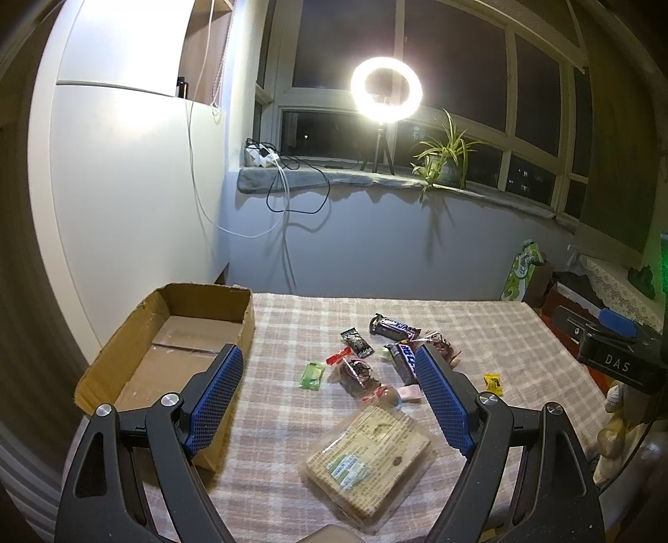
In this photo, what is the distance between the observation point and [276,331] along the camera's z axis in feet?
1.25

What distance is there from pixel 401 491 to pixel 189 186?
663 millimetres

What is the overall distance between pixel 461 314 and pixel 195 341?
0.47 m

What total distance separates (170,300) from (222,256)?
1.458ft

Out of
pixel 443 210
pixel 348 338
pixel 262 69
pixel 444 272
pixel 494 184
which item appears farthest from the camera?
pixel 494 184

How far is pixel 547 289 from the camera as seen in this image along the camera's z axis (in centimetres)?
82.6

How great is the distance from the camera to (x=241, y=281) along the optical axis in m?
0.90

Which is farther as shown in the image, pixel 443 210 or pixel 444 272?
pixel 444 272

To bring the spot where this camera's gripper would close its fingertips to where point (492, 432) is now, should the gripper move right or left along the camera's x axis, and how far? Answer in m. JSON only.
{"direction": "right", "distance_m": 0.048}

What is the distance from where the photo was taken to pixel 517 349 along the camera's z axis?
0.36m

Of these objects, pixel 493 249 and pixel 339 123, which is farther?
pixel 339 123

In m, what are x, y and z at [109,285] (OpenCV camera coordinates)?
(-0.324, 0.011, 0.274)

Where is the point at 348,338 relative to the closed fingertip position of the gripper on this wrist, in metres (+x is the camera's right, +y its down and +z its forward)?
(0.029, 0.054, 0.238)

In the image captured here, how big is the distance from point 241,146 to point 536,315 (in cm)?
103.9

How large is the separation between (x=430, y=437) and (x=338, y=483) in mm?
103

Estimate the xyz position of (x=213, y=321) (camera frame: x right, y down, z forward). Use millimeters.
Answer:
(-185, 71, 376)

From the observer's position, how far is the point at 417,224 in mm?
821

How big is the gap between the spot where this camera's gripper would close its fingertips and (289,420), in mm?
173

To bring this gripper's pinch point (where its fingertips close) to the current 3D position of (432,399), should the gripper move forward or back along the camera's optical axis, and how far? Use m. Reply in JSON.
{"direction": "back", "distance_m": 0.041}

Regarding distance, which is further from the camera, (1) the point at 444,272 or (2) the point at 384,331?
(1) the point at 444,272

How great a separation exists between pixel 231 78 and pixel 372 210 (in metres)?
0.64

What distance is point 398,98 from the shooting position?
0.76 m

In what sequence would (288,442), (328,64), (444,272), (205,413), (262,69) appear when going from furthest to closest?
(328,64), (262,69), (444,272), (288,442), (205,413)

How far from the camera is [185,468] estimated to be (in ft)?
0.14

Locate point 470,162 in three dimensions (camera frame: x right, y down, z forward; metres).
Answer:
(0.946, -0.770, 1.413)

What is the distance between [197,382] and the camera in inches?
3.14

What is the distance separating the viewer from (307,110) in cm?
127.4
